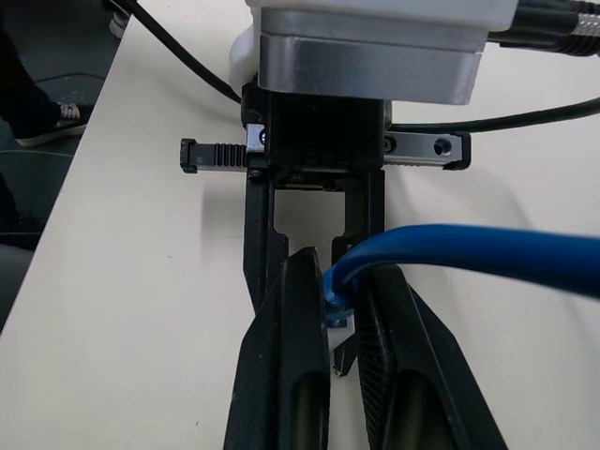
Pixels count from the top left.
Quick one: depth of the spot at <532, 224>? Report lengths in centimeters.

19.7 centimeters

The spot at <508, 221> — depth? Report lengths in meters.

0.196 meters

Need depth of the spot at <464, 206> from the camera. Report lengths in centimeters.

19.9 centimeters

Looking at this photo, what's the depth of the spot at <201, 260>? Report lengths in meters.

0.164 meters

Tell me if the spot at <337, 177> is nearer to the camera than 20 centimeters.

yes

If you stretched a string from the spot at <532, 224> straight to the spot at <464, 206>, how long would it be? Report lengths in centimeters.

3.7 centimeters

